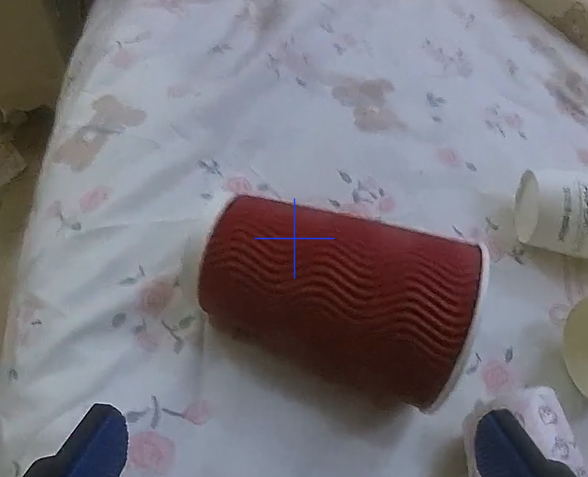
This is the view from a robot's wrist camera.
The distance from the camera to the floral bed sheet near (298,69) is 35.3 centimeters.
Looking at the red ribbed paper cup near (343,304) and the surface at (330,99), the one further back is the surface at (330,99).
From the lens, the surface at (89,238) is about 23.2 centimeters away.
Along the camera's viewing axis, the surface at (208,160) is 29.0 centimeters out.
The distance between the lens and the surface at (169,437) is 18.9 centimeters.
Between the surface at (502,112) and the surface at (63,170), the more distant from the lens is the surface at (502,112).
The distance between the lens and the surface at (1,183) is 82.1 centimeters.
